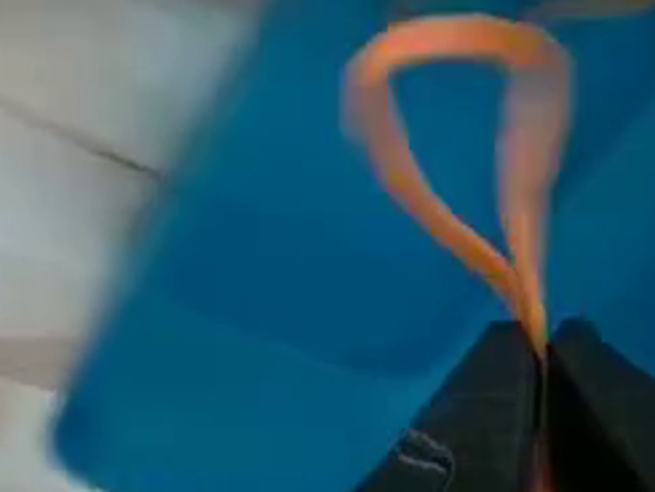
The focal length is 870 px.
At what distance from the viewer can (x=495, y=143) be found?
0.251 m

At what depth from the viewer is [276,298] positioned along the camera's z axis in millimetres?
277

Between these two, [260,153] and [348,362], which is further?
[348,362]

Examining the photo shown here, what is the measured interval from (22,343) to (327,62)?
128 mm

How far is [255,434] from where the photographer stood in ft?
0.983

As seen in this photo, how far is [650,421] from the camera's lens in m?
0.075

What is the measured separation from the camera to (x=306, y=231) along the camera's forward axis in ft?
0.866

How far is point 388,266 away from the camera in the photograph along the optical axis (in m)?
0.274

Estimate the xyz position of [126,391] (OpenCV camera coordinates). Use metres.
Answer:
(-0.055, 0.041, 0.260)

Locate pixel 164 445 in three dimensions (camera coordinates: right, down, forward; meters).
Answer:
(-0.044, 0.055, 0.254)

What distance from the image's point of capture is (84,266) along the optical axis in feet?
0.874

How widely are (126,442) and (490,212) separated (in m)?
0.121

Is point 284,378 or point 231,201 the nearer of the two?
point 231,201

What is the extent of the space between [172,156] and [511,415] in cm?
18.6

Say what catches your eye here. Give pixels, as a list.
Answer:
- orange rubber band (469, 145)

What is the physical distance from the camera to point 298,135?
24.6 cm

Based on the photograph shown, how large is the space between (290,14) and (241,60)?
0.018 m

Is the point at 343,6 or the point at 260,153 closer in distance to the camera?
the point at 343,6
